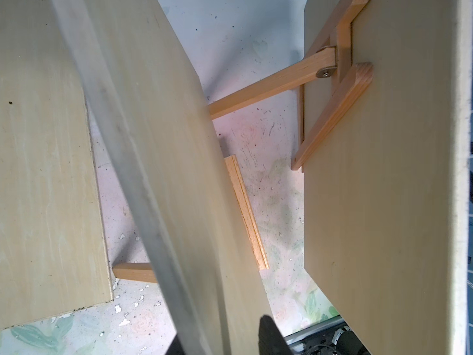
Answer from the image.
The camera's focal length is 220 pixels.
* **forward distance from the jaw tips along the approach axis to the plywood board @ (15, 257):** 17.2 centimeters.
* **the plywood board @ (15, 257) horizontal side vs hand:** Left.
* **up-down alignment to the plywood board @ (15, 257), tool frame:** Down by 11.8 centimeters.
